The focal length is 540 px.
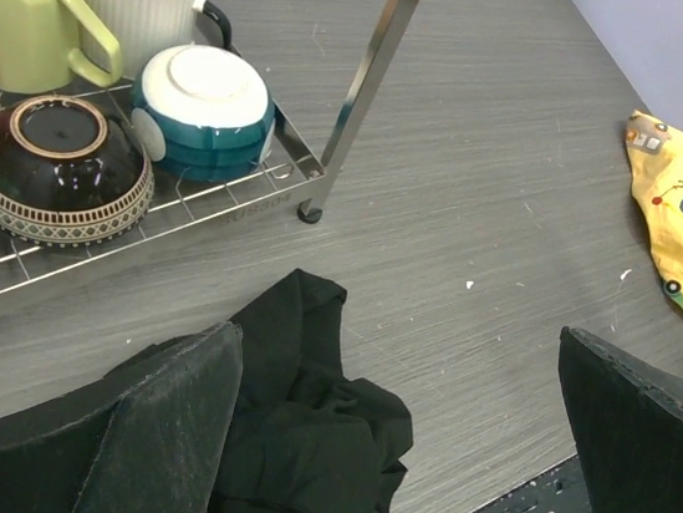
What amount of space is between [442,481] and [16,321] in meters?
0.340

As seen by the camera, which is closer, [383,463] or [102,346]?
[383,463]

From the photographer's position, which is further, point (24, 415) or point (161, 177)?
point (161, 177)

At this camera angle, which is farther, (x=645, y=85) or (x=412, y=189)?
(x=645, y=85)

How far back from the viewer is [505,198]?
24.56 inches

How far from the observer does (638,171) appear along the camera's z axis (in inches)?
28.54

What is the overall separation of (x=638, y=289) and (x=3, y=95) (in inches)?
26.79

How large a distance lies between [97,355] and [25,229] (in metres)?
0.100

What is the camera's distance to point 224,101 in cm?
41.8

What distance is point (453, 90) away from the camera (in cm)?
69.6

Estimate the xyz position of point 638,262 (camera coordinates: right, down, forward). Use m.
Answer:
(0.380, 0.007, 0.644)

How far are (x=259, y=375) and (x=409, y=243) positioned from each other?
23.1 centimetres

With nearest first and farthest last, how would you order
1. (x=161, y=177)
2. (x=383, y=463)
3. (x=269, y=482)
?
1. (x=269, y=482)
2. (x=383, y=463)
3. (x=161, y=177)

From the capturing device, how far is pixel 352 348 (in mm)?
470

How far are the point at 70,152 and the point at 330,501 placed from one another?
26.6cm

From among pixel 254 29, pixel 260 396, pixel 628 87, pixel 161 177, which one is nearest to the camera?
pixel 260 396

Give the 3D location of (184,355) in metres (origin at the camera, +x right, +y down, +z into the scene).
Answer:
(-0.032, 0.021, 0.116)

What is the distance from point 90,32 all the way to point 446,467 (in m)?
0.431

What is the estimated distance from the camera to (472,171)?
62.8 centimetres

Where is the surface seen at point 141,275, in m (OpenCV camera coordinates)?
(-0.157, 0.015, 0.448)

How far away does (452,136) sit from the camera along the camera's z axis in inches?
25.57

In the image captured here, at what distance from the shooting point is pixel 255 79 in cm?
44.6

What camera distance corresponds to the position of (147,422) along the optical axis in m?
0.098
